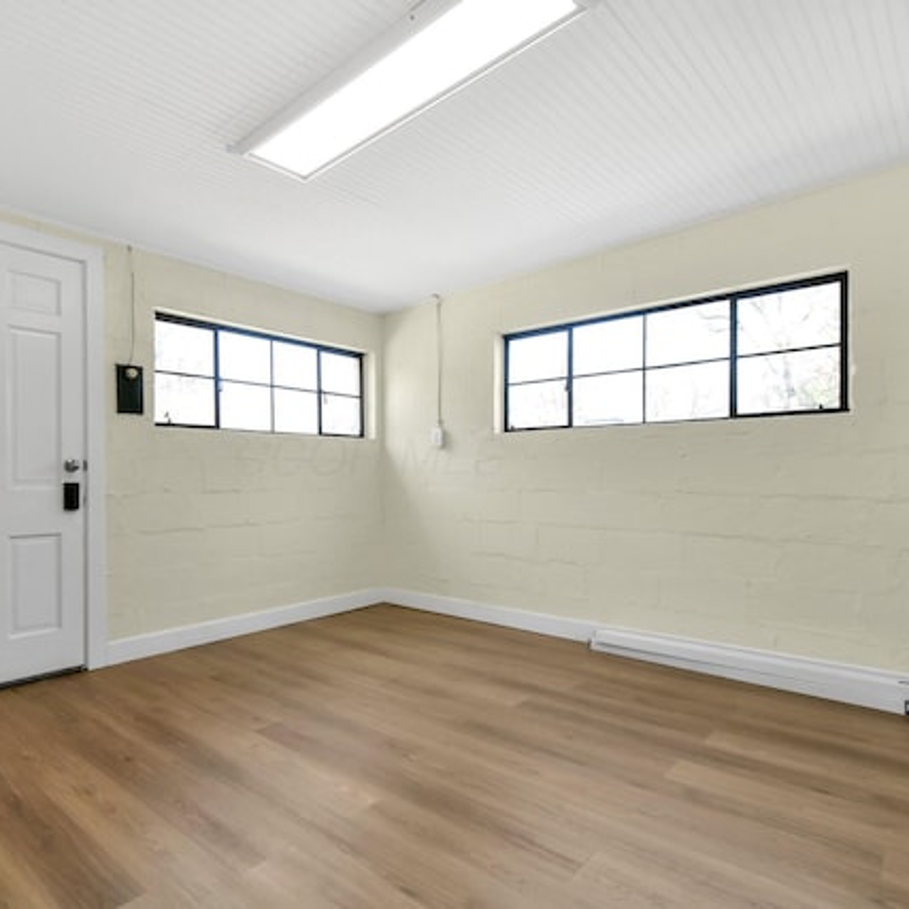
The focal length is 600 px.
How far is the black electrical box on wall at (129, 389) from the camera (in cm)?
355.9
